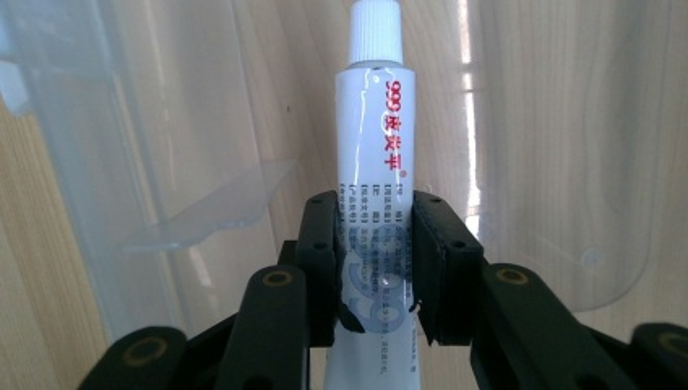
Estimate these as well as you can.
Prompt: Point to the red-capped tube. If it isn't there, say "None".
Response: None

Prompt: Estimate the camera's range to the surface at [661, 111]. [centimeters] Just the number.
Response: 15.1

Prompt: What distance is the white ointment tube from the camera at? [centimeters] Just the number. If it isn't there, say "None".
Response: 9.1

